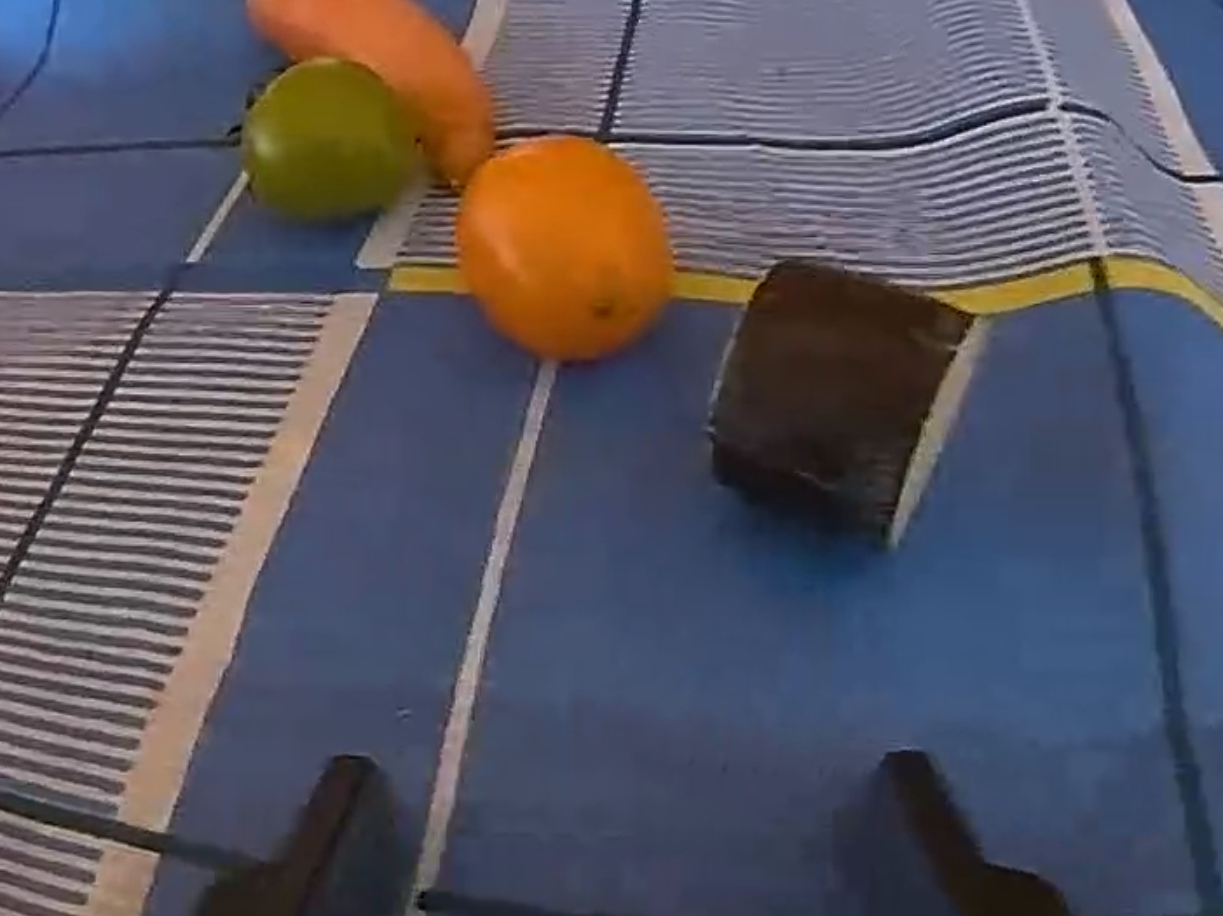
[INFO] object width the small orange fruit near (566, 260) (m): 0.033
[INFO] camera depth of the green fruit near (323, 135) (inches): 7.4
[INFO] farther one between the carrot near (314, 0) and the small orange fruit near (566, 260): carrot
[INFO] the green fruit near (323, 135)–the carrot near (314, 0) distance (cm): 6.0
